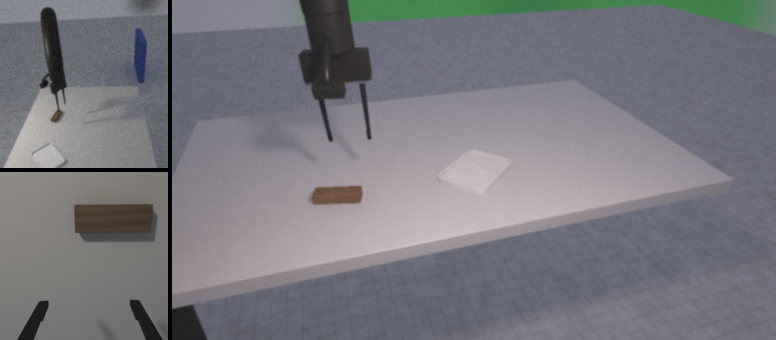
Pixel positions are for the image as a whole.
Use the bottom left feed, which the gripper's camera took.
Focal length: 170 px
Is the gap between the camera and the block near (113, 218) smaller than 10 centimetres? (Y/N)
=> N
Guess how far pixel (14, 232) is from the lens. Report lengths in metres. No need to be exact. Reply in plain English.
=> Pixel (14, 232) sits 0.22 metres from the camera.
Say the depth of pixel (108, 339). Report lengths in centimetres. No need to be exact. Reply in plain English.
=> The estimated depth of pixel (108, 339) from the camera is 27 centimetres.
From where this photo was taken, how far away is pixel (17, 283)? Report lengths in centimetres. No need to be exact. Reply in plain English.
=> The camera is separated from pixel (17, 283) by 25 centimetres.
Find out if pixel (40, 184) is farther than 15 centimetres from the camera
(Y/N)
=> Y
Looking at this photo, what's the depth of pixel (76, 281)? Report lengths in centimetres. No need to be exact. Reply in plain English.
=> In this image, the depth of pixel (76, 281) is roughly 24 centimetres.
